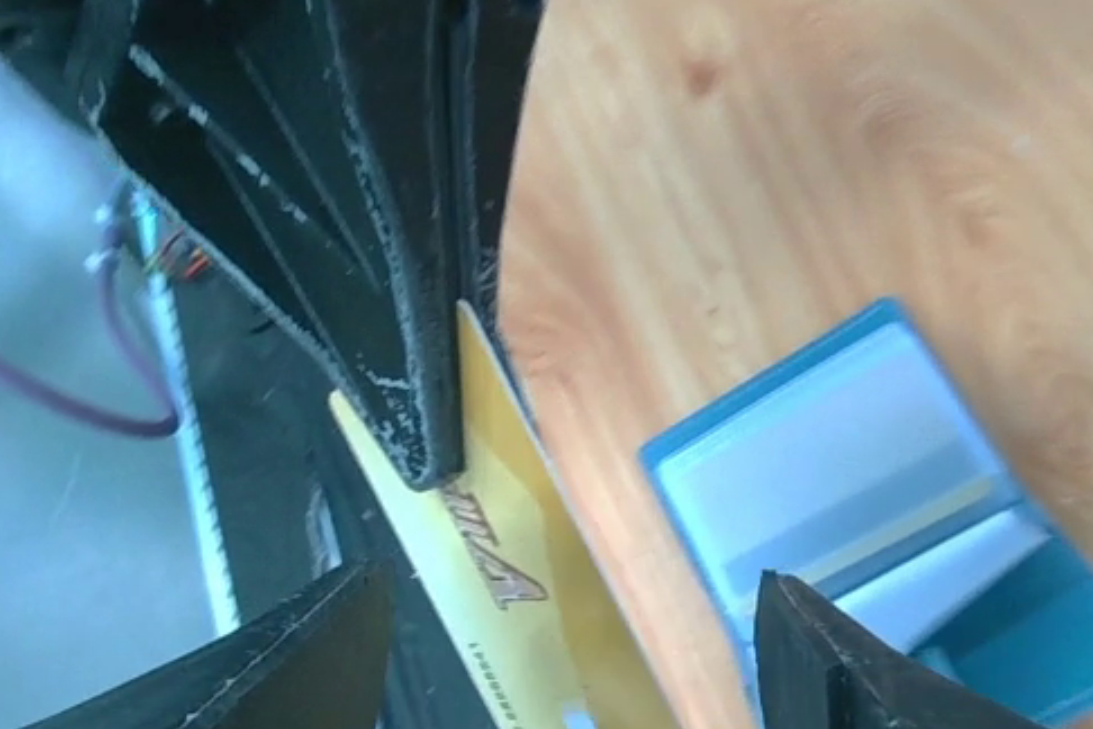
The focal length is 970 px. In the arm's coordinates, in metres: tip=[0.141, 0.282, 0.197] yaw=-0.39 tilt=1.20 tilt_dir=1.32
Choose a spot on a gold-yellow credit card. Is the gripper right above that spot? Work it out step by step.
Gold-yellow credit card: at (486, 532)
Spot straight below the gripper: (579, 593)
Error right in the image ~ -0.018 m
Error up in the image ~ 0.013 m
Image right, in the arm's axes = (cos(yaw), sin(yaw)) = (cos(-0.39), sin(-0.39)) = (0.925, -0.380)
Image up, in the arm's axes = (-sin(yaw), cos(yaw)) = (0.380, 0.925)
Move = error right * image right + error up * image up = -0.018 * (0.925, -0.380) + 0.013 * (0.380, 0.925) = (-0.012, 0.019) m
New position = tip + move = (0.141, 0.282) + (-0.012, 0.019) = (0.129, 0.301) m
Length of the move = sqrt((-0.012)**2 + 0.019**2) = 0.022 m
Lined up (within 0.02 m)? 0.022 >= 0.02, so no
